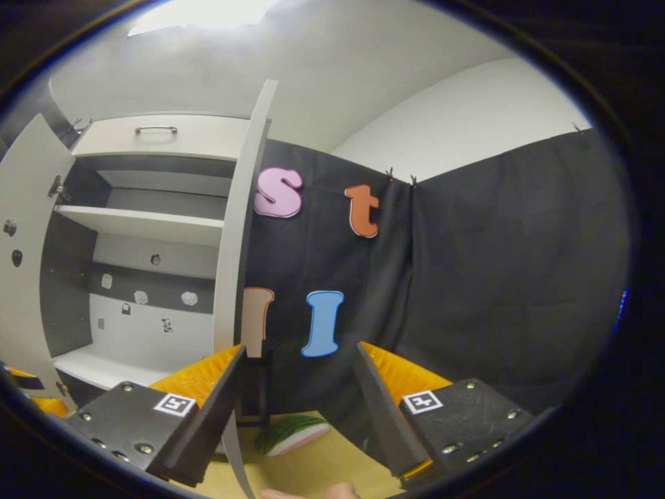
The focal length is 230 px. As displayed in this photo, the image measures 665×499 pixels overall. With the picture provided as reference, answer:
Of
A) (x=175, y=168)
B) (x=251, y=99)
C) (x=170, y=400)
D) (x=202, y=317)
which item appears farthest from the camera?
(x=251, y=99)

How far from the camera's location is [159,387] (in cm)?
6.5

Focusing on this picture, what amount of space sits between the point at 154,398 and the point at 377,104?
6.341ft

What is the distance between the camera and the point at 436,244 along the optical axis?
2.814 feet

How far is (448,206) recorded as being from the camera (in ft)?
2.750

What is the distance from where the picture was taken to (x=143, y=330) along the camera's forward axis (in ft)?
1.623

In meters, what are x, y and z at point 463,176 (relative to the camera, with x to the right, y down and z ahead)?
(0.563, -0.345, 0.782)

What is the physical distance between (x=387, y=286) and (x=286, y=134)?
1.683 m

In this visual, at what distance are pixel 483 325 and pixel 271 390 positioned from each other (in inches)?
34.62

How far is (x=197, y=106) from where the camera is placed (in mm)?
1149

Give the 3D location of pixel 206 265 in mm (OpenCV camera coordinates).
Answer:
(-416, 61, 649)

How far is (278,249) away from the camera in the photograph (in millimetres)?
801

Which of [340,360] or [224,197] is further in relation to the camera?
[340,360]

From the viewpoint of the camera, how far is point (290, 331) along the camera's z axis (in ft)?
2.571

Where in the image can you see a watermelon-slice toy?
(291, 433)

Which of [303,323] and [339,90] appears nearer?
[303,323]

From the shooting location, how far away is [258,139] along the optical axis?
0.439 meters

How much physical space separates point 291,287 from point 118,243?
65.4 cm
